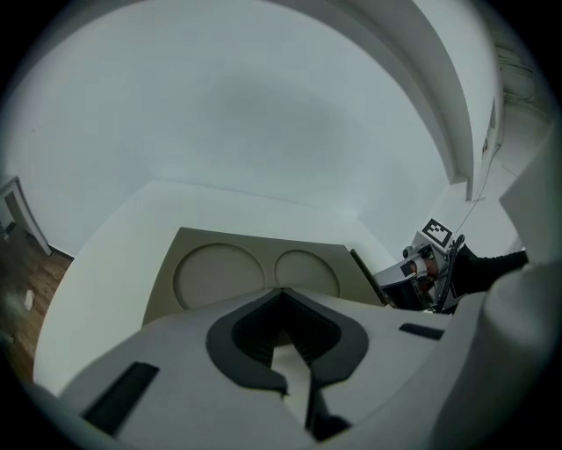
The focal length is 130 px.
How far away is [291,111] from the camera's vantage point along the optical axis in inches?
11.08

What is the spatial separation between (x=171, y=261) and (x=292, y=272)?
130 millimetres

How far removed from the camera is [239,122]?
0.904 feet

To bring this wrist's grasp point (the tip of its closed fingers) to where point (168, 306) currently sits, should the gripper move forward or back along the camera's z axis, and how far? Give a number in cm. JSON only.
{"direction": "back", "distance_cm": 2.5}

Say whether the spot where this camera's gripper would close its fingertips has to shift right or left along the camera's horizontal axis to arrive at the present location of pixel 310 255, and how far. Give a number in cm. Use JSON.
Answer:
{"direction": "right", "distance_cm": 2.9}

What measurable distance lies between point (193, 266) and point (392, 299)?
0.985 feet

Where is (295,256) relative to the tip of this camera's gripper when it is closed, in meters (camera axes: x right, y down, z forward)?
(0.009, -0.015, 0.048)

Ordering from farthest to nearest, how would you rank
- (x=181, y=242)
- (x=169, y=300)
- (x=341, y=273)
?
(x=341, y=273) → (x=181, y=242) → (x=169, y=300)

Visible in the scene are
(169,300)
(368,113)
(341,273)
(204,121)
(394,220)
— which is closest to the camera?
(169,300)

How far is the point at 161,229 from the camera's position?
0.614 ft

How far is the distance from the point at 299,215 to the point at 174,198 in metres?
0.334

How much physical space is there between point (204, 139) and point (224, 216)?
216mm

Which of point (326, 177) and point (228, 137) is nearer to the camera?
point (228, 137)

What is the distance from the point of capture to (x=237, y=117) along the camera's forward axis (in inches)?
10.49

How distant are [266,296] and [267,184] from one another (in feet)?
1.174

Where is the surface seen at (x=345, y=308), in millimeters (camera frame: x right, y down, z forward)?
(39, 51, 69)

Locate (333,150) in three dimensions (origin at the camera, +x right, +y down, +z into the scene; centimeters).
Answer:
(16.2, -23.4, 37.0)

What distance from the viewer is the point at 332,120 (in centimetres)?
31.1

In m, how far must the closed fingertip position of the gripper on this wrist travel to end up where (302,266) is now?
0.045

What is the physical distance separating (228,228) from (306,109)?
360 mm

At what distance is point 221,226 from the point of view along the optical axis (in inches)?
9.83

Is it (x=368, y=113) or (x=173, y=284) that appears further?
(x=368, y=113)

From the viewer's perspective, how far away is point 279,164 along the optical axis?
14.52 inches

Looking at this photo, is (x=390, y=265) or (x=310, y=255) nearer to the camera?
(x=310, y=255)

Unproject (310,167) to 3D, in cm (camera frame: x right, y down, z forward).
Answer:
(9.1, -18.1, 39.2)

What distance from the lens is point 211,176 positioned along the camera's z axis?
0.342 meters

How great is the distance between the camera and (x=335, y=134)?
1.107 ft
